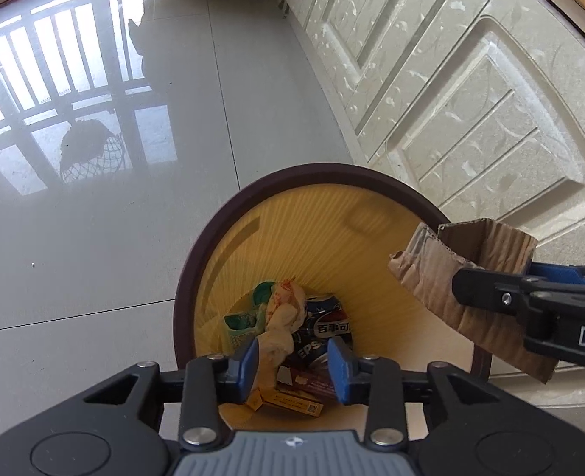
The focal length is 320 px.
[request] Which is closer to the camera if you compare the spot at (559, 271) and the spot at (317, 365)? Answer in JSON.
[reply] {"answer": "spot at (559, 271)"}
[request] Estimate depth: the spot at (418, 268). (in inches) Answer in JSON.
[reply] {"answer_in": 7.0}
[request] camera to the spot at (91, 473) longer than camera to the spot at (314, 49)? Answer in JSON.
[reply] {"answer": false}
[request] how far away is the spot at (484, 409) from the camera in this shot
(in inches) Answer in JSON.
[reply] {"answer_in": 2.3}
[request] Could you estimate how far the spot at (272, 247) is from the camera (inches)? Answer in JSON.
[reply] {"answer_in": 13.3}
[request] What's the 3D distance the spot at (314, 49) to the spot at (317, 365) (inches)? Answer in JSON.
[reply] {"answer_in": 26.4}
